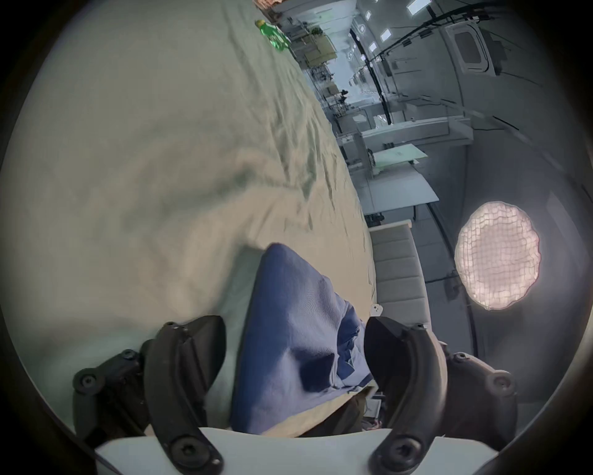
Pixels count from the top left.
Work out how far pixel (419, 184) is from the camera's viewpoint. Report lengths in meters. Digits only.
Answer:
2.849
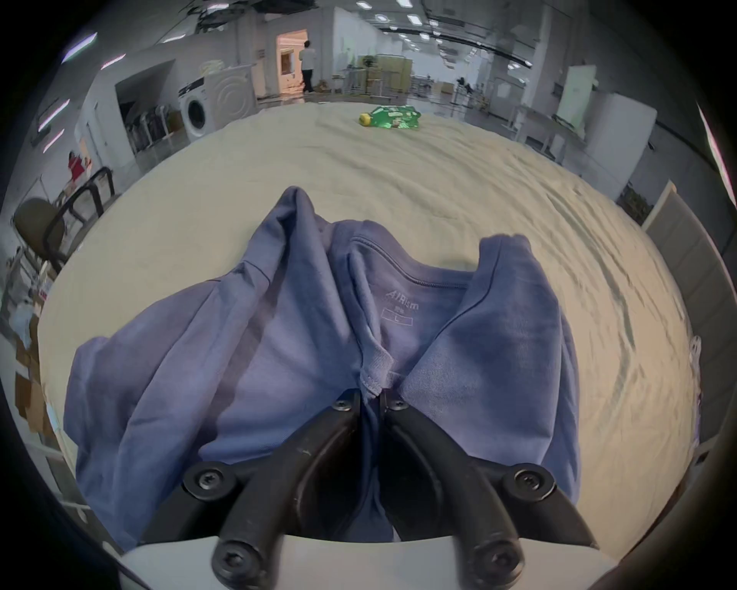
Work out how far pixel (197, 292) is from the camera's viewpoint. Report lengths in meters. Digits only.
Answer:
0.122
